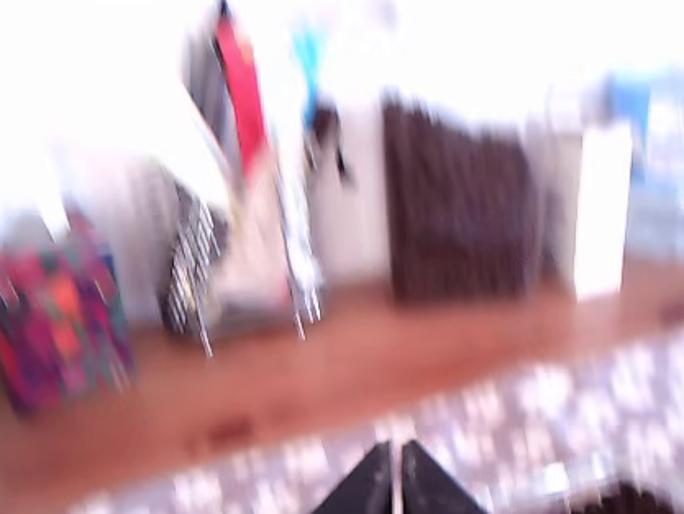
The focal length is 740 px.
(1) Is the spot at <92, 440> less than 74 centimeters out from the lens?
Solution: yes
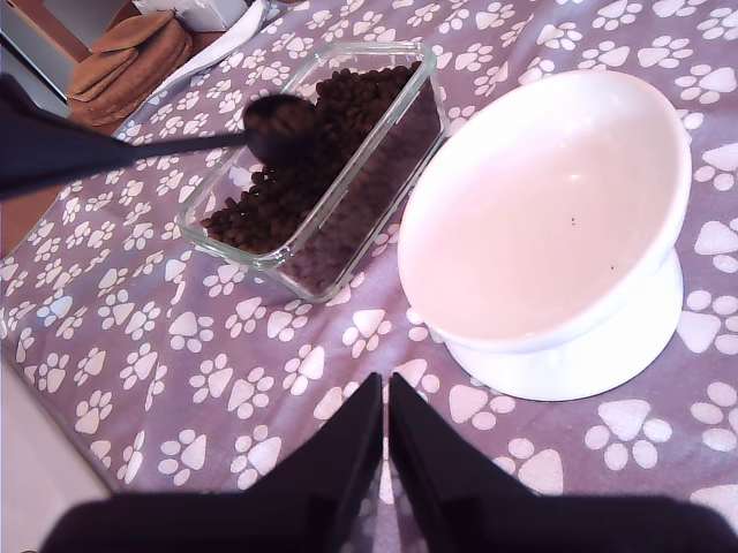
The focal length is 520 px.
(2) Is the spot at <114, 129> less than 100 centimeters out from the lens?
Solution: yes
